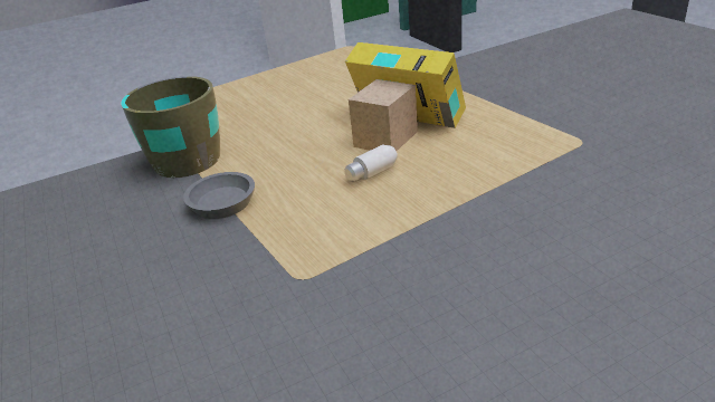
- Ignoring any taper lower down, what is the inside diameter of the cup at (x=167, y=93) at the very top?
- Around 78 millimetres.
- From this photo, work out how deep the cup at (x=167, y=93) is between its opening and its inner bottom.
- Around 70 millimetres.
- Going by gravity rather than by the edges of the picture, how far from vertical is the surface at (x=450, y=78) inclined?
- Around 0 deg.
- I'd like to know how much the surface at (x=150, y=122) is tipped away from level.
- Around 88 deg.
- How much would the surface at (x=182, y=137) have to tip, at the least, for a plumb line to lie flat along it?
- Around 6 deg.
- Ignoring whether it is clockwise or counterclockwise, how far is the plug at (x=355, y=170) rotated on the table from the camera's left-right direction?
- Around 39 deg.
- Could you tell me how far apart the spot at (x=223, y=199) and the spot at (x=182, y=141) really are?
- Around 72 millimetres.
